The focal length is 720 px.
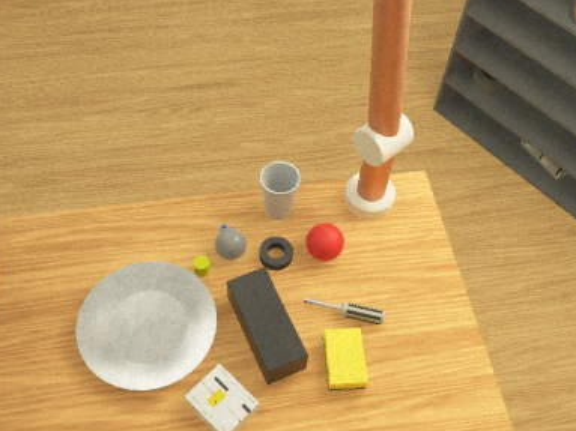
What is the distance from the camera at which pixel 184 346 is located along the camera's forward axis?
1193mm

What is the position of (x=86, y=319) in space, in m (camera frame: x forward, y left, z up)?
(1.201, 0.334, -0.172)

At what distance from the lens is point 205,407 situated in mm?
1116

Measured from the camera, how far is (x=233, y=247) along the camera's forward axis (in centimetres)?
125.0

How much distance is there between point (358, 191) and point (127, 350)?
49.7 centimetres

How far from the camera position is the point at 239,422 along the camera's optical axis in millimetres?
1108

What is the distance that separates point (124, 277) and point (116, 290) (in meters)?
0.026

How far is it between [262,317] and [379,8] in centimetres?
51.5

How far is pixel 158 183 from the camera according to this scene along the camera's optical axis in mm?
2205

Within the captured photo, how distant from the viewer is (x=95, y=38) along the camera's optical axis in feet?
8.337

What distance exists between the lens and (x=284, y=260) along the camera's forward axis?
50.17 inches

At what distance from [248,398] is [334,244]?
30.1cm

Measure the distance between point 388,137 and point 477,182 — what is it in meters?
1.159

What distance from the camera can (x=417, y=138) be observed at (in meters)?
2.344

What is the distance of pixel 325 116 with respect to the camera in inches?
93.77

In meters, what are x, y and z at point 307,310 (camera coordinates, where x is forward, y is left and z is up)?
(1.245, -0.033, -0.162)

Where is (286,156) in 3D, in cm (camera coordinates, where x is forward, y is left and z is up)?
(228.2, 0.5, 18.6)

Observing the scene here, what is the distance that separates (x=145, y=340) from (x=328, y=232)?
359 mm
